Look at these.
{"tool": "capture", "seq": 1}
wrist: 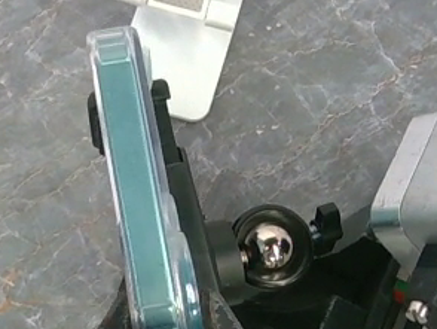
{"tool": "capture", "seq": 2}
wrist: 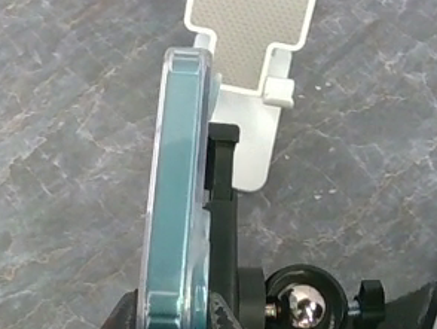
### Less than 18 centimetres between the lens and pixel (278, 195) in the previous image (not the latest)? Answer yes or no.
No.

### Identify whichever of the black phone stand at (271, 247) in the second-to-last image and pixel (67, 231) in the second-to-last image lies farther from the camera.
Pixel (67, 231) in the second-to-last image.

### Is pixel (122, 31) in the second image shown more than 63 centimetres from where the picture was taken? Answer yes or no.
No.

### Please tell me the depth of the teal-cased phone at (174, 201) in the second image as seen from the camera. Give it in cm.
12.5 centimetres.

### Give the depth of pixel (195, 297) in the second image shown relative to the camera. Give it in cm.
12.1 centimetres.

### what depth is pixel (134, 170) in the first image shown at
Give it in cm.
12.7 centimetres.

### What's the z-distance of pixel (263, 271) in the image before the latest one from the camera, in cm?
21.2 centimetres.

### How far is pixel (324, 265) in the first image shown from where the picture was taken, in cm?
21.9 centimetres.

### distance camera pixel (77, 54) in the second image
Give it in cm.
40.5 centimetres.

